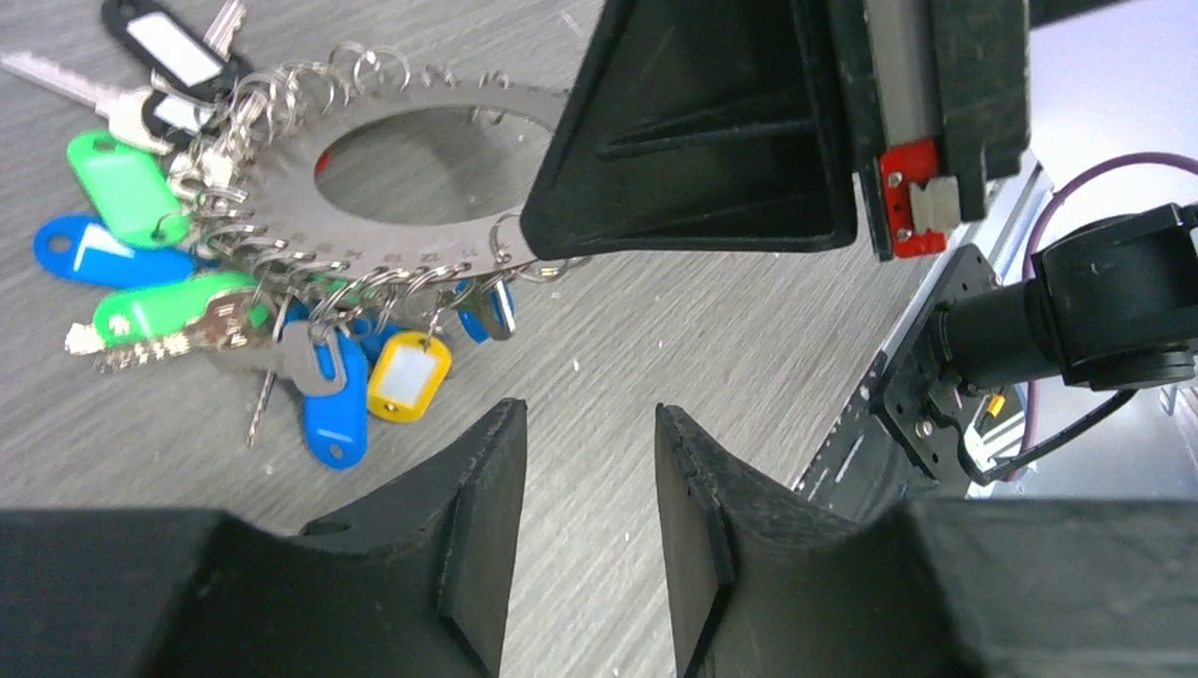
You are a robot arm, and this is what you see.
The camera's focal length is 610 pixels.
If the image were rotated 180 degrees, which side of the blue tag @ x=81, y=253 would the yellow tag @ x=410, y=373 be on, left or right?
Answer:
left
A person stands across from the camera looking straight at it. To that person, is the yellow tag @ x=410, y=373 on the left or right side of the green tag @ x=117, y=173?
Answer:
left
